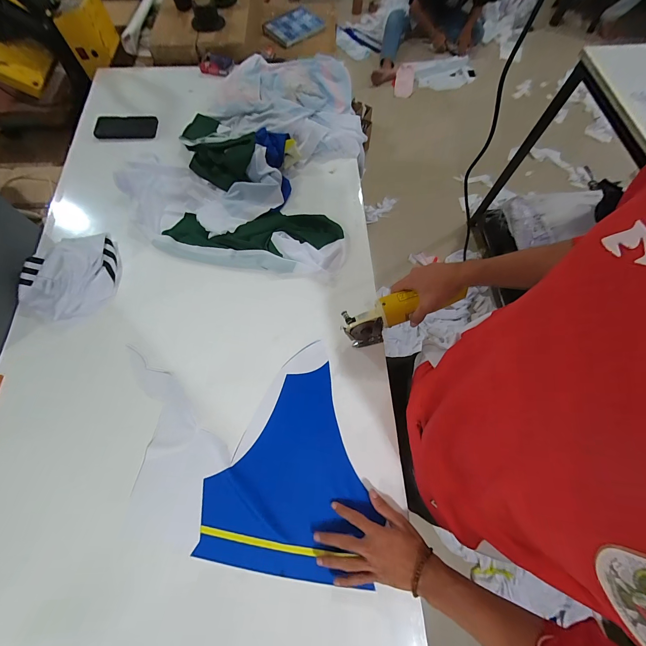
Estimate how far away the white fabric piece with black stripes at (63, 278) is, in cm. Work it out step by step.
Edges: (19, 277), (119, 277)
True size ≈ 21.9 cm
Size in the image = 119 − 19 = 100 px
Focal length ≈ 300 px
Distance from the camera = focal length × true size ÷ size in the image = 300 × 21.9 ÷ 100 = 65.7 cm
